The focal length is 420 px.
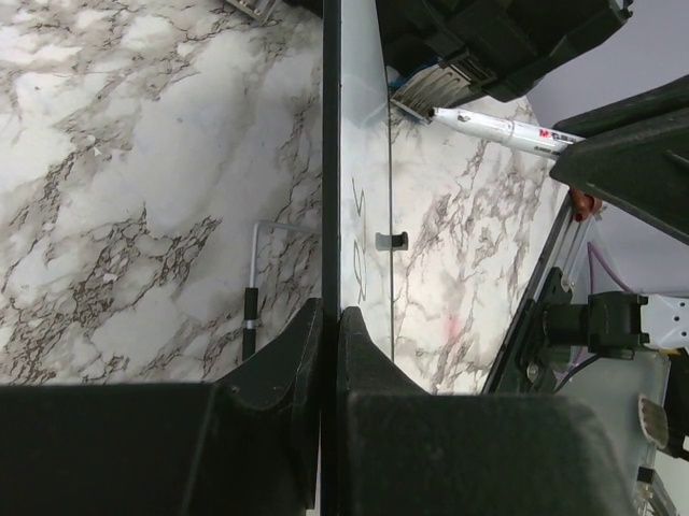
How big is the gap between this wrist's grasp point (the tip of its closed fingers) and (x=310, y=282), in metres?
0.236

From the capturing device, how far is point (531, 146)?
151 millimetres

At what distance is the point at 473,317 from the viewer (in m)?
0.540

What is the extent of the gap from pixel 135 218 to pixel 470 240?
40.3 centimetres

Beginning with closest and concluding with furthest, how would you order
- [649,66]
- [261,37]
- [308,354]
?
[308,354] → [261,37] → [649,66]

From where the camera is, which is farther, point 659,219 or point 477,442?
point 659,219

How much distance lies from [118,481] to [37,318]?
0.286 m

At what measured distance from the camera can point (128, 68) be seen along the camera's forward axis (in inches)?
11.94

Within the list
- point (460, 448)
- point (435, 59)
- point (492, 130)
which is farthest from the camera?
point (435, 59)

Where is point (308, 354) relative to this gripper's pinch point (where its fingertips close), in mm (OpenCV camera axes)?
(-3, 2, -52)

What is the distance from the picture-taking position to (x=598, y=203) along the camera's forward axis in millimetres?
755

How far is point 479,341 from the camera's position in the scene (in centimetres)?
54.4

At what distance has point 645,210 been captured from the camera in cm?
15.6

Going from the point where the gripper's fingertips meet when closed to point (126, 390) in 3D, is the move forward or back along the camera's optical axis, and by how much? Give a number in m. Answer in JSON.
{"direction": "back", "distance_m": 0.114}

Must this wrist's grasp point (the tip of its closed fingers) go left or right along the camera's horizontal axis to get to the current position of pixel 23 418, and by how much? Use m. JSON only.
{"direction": "left", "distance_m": 0.019}

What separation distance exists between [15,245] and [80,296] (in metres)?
0.046

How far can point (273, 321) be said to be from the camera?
0.357 m

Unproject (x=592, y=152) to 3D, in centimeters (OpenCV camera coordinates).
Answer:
(8.5, -3.9, 14.5)

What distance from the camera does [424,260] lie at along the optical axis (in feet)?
1.607

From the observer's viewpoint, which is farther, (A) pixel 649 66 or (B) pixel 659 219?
(A) pixel 649 66

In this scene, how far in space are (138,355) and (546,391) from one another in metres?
0.578

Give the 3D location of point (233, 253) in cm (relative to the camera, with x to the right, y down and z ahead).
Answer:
(-9.2, -0.8, 34.1)

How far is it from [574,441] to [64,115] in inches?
13.26

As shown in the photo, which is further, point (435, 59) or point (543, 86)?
point (543, 86)

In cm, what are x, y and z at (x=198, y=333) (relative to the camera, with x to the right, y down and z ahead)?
(-11.2, 5.3, 31.8)

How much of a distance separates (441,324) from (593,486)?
48.2 centimetres

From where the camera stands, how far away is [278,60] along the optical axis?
0.386 meters
